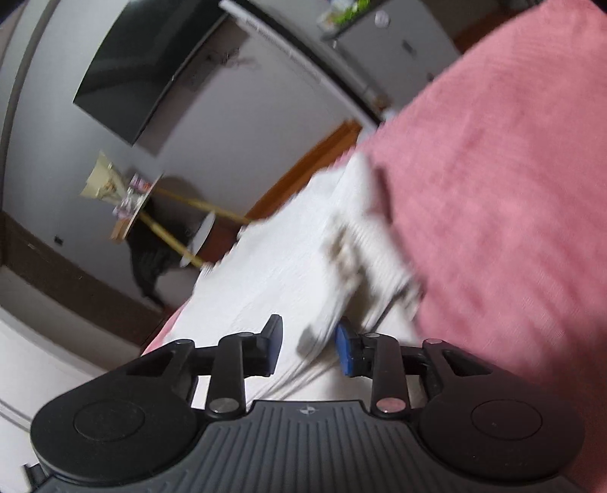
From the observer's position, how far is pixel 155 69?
41.65 inches

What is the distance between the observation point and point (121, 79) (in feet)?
3.431

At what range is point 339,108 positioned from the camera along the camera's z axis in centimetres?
141.8

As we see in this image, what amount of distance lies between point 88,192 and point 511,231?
72.39 inches

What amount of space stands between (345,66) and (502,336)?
1338mm

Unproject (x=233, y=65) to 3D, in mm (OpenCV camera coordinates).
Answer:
(-388, -1006, 1194)

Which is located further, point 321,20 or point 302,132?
point 302,132

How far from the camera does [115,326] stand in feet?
8.506

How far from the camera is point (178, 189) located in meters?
1.658

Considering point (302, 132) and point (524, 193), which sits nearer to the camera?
point (524, 193)

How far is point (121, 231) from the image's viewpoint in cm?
134.5

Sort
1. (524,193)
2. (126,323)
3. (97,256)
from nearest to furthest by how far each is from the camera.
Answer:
(524,193) < (97,256) < (126,323)

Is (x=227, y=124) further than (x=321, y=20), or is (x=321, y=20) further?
(x=227, y=124)

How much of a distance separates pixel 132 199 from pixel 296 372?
1.567m

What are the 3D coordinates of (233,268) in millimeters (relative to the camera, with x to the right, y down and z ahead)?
(-88, 12, 329)

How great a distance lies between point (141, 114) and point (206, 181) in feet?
1.980

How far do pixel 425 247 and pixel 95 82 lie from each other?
179.0 cm

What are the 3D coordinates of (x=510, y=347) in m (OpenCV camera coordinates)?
(0.080, 0.035, 0.087)

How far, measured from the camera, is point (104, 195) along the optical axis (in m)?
1.280

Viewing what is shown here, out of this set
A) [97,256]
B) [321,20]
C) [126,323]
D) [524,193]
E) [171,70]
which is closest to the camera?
[524,193]

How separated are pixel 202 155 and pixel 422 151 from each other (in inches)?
63.37

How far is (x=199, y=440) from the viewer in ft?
0.148

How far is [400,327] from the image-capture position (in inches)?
5.11
